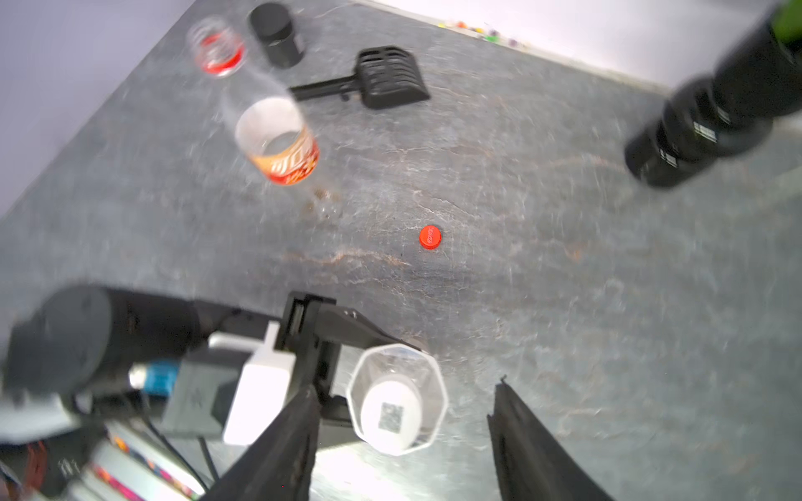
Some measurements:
**If the small round white plastic cap at x=391, y=414 and the shorter bottle at x=263, y=117 were accidentally swapped, on which side of the shorter bottle at x=263, y=117 would the small round white plastic cap at x=391, y=414 then be, left or right?**
left

**Putting the red cap at x=430, y=234 and the shorter bottle at x=263, y=117 in a lunchbox without changing their sideways order in the image, on which side does the shorter bottle at x=263, y=117 end up: right or left?**
left

**Would the shorter bottle at x=263, y=117 need a longer hook than the small round white plastic cap at x=391, y=414 to pull it in to the camera?**
yes

**Does a band rising from the image's bottom edge touch the small round white plastic cap at x=391, y=414 before it touches the shorter bottle at x=263, y=117?**
yes

**If the lens is focused on the small round white plastic cap at x=391, y=414, should I tell the photographer to turn the focus farther or nearer to sharpen the shorter bottle at x=263, y=117?**
farther

**Does a band rising from the image's bottom edge touch the small round white plastic cap at x=391, y=414 before it touches the red cap at x=430, y=234?**
yes

